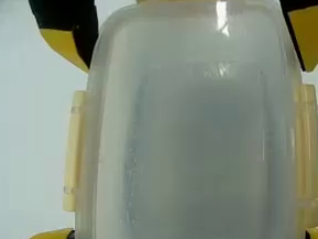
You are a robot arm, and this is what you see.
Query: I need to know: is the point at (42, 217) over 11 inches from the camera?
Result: No
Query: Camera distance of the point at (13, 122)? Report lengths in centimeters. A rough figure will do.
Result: Roughly 23 centimeters
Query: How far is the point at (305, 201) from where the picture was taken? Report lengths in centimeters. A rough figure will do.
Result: Roughly 8 centimeters
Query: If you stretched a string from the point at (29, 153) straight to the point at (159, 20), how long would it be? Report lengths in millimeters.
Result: Roughly 188 millimeters
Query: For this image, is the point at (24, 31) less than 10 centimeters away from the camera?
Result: No
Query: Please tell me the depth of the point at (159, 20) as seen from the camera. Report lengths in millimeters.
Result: Roughly 123 millimeters
